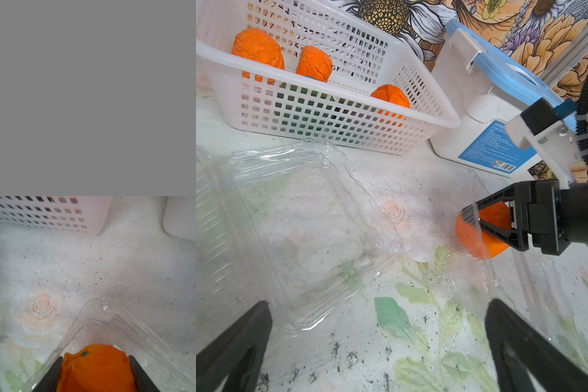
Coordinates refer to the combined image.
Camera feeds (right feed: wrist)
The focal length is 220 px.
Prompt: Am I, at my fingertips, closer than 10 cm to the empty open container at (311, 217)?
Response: No

